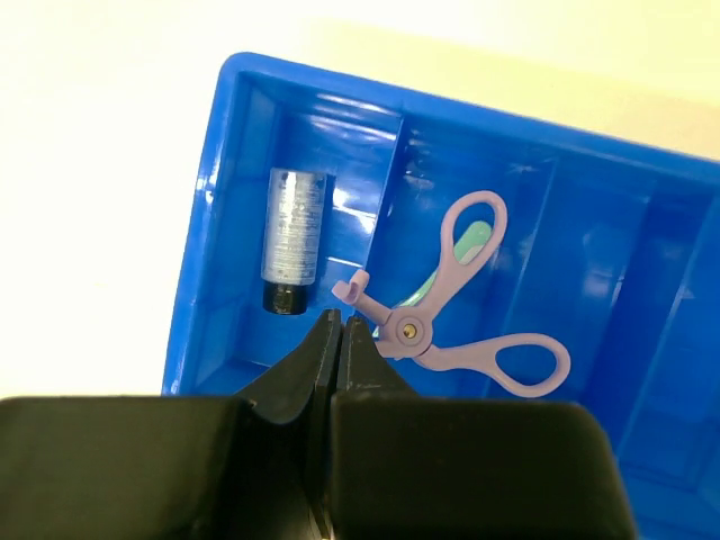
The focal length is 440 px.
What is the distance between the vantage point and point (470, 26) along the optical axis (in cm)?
27.5

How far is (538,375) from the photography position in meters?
0.302

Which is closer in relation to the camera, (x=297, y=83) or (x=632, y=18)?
(x=297, y=83)

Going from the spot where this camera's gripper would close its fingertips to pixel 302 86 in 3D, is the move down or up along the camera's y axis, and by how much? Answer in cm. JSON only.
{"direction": "up", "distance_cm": 10.6}

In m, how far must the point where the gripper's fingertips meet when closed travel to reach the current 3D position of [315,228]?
0.136

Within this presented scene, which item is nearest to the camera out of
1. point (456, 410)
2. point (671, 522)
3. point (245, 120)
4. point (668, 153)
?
point (456, 410)

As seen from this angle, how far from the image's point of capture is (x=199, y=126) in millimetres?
301

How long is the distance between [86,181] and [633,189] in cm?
36.9

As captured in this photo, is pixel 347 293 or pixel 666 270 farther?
pixel 666 270

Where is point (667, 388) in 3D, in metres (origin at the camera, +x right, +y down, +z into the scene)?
(0.208, 0.077, 0.295)

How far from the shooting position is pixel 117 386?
0.338 metres

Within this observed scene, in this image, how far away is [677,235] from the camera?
246 millimetres

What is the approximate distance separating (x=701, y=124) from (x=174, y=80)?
0.340m

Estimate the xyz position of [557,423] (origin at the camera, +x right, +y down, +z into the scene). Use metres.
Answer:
(0.015, 0.011, 0.032)

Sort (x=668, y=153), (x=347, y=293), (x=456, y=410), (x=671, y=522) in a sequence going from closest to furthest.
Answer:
(x=456, y=410) < (x=347, y=293) < (x=668, y=153) < (x=671, y=522)

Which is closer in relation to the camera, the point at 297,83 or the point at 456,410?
the point at 456,410

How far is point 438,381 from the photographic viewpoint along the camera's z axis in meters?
0.309

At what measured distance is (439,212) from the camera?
11.47 inches

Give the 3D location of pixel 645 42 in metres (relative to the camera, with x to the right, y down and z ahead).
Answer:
(0.174, -0.142, 0.267)

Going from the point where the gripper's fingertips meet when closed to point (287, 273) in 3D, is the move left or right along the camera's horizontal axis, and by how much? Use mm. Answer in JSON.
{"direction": "left", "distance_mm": 39}

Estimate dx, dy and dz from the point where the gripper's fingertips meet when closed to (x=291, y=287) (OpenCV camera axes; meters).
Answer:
(-0.036, -0.008, 0.127)

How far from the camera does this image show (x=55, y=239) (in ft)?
1.061

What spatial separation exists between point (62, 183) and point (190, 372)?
18.2 centimetres

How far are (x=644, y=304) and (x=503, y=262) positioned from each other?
0.276 ft

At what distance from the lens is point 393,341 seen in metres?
0.166

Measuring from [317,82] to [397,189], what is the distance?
0.102 m

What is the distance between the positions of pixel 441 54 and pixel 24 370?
388 millimetres
